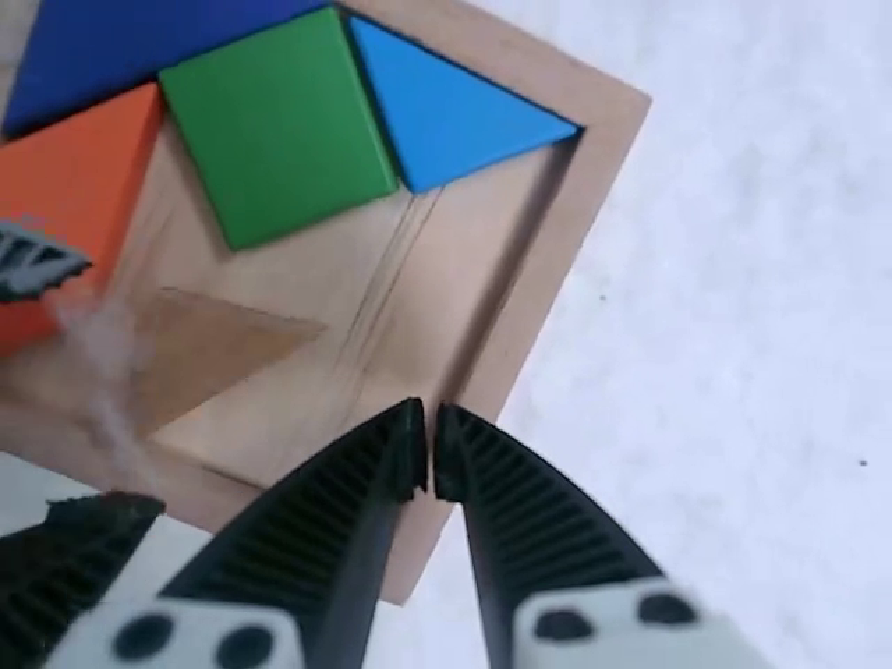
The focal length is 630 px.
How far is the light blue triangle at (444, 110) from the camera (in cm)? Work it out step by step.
Physical span ~ 2.4 cm
Edge pixels: (408, 184), (466, 68)
Span in pixels = sqrt((466 - 408)**2 + (184 - 68)**2) = 130 px
Distance = focal length * physical span / span in pixels = 630 * 2.4 / 130 = 11.6 cm
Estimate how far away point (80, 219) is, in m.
0.121
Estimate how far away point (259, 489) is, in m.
0.143
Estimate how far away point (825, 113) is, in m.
0.130
